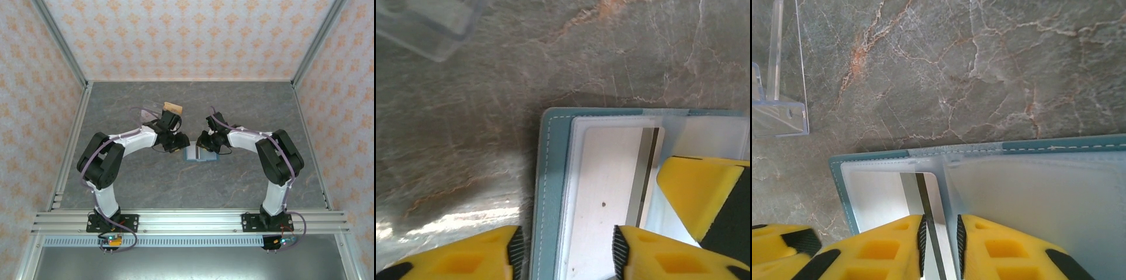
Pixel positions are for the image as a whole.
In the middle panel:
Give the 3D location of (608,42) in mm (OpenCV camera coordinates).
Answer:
(21, -45, 118)

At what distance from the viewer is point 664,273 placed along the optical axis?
2.35 inches

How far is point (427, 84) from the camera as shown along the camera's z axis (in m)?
0.087

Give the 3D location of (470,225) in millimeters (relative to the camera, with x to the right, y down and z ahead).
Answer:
(-39, 36, 109)

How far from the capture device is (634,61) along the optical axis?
12.8 cm

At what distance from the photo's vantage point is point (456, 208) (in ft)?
0.341

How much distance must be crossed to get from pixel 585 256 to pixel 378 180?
0.326 ft

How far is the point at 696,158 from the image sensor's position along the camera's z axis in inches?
4.85

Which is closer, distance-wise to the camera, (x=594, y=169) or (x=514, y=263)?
(x=514, y=263)

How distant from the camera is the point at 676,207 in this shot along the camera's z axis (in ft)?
0.381

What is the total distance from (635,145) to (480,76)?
80 millimetres

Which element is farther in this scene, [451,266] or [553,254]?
[553,254]

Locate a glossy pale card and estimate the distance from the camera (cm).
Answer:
(603,194), 12.6 cm

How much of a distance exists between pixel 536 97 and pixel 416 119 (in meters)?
0.046

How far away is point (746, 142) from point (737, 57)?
0.246ft

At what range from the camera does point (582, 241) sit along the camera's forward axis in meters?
0.127

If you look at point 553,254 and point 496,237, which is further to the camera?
point 553,254

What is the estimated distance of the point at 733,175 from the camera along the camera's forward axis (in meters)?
0.099
